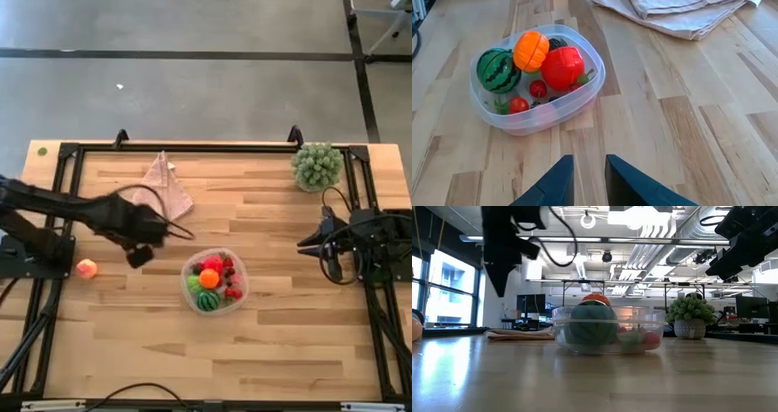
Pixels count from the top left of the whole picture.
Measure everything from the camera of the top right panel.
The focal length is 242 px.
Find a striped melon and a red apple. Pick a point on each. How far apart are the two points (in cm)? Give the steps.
Striped melon: pixel (497, 69), depth: about 30.0 cm
Red apple: pixel (563, 66), depth: about 29.3 cm
Gap in the image plane: about 8.4 cm
Depth gap = 30.0 - 29.3 = 0.7 cm
Distance = sqrt(gap in the image plane^2 + depth gap^2) = sqrt(8.4^2 + 0.7^2) = 8.4 cm
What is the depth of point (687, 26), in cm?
38.9
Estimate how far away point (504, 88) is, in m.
0.31
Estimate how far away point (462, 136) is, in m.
0.31
